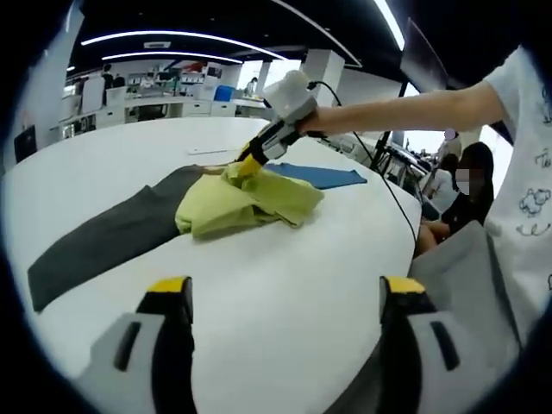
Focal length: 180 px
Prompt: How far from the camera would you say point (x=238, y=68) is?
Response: Approx. 233.4 in.

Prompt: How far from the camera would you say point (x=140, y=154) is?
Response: Approx. 15.4 in.

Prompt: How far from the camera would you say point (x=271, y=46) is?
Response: Approx. 161.2 in.

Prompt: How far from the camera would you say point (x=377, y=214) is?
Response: Approx. 17.3 in.

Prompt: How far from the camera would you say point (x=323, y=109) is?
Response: Approx. 10.7 in.

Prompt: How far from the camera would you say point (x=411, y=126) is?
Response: Approx. 9.1 in.

